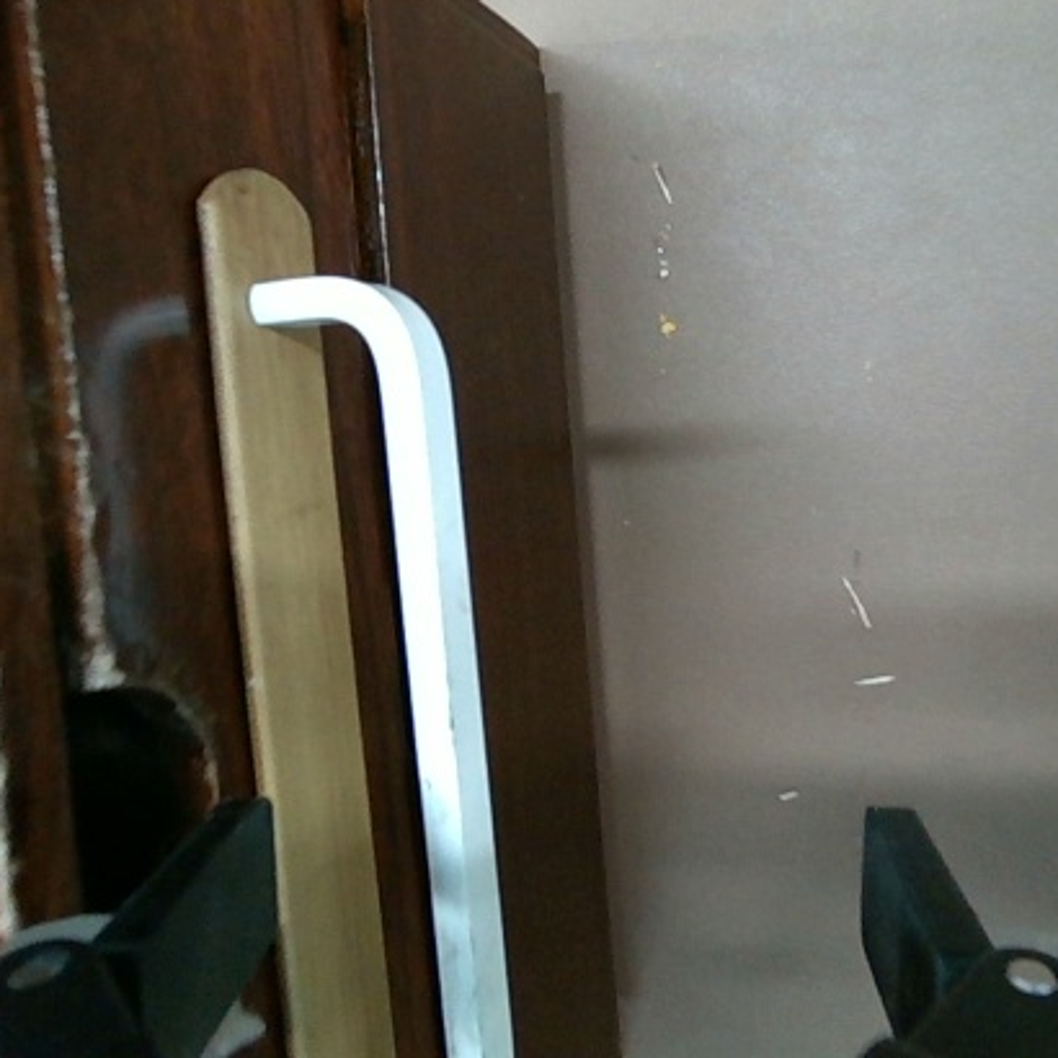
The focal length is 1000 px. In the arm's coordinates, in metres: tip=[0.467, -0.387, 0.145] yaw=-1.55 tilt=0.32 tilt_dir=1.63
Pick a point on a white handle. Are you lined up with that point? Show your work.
White handle: pixel (411, 372)
Spot straight below the gripper: (758, 598)
Gap right in the image ≈ -0.025 m
Gap up in the image ≈ 0.076 m
Image right, in the arm's axes = (cos(yaw), sin(yaw)) = (cos(-1.55), sin(-1.55)) = (0.021, -1.000)
Image up, in the arm's axes = (-sin(yaw), cos(yaw)) = (1.000, 0.021)
Move = gap right * image right + gap up * image up = -0.025 * (0.021, -1.000) + 0.076 * (1.000, 0.021) = (0.075, 0.027) m
New position = tip + move = (0.467, -0.387) + (0.075, 0.027) = (0.542, -0.360) m
Distance to move = sqrt(0.075^2 + 0.027^2) = 0.080 m
Lined up (within 0.02 m)? 0.080 >= 0.02, so no
